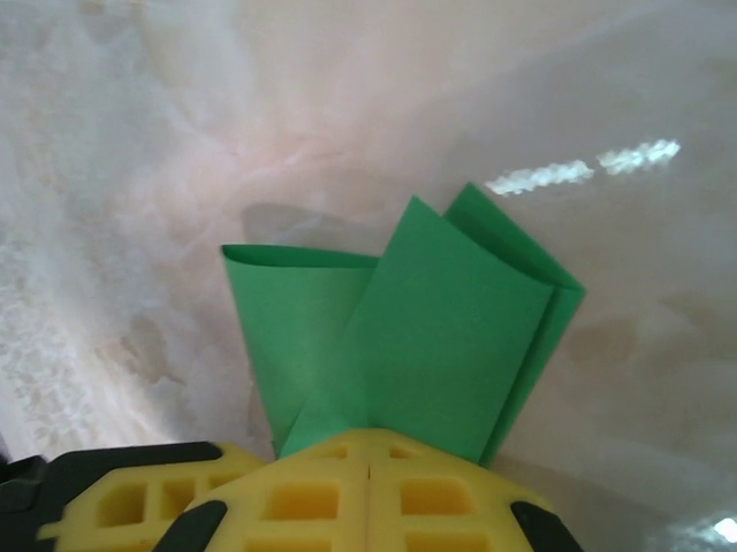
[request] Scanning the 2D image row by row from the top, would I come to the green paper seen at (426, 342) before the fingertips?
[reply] yes
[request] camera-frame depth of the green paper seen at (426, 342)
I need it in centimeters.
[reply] 8
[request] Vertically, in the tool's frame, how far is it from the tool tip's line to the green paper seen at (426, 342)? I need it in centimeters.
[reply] up 3
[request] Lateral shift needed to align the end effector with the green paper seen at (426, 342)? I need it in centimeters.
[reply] right 1
